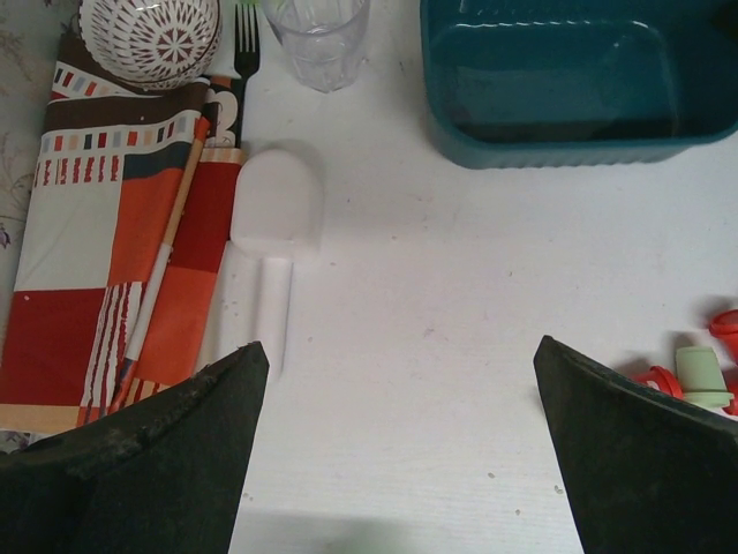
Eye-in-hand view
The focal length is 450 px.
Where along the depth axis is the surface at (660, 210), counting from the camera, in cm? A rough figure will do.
38
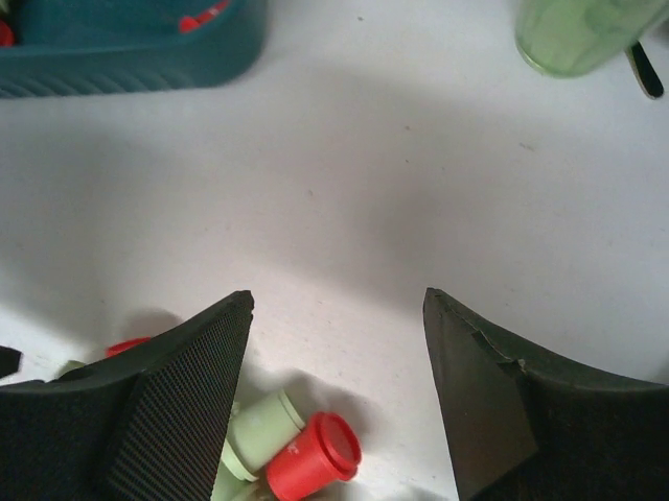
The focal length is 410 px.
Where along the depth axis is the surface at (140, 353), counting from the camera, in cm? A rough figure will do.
9
